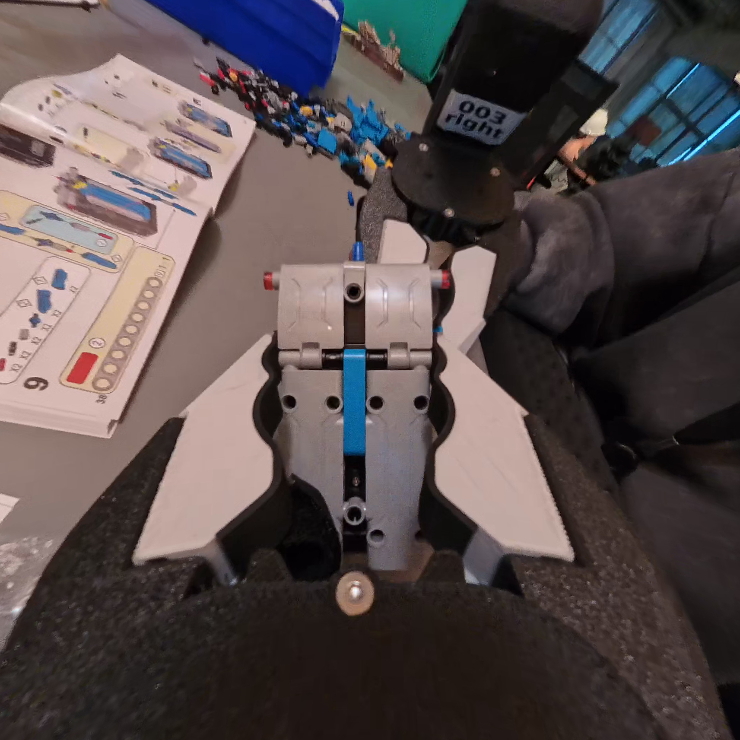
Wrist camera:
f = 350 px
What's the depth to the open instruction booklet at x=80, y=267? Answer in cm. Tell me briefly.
The open instruction booklet at x=80, y=267 sits 17.0 cm from the camera.
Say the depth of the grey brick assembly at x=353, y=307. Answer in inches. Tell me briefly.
The distance from the camera to the grey brick assembly at x=353, y=307 is 4.9 in.
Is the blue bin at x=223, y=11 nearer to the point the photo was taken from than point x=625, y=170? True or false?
True
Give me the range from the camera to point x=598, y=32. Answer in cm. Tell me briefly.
Point x=598, y=32 appears at a camera distance of 501.8 cm.
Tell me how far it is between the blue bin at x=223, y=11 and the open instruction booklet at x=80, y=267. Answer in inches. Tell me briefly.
The blue bin at x=223, y=11 and the open instruction booklet at x=80, y=267 are 19.0 in apart.
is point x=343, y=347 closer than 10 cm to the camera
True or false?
False
